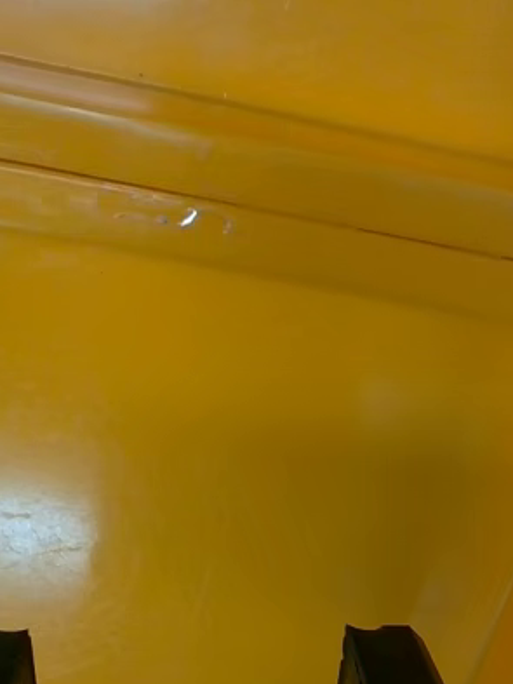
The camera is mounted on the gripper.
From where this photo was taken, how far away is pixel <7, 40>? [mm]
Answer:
195 mm
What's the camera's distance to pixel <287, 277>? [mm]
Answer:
162 mm
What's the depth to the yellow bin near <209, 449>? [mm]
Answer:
250 mm
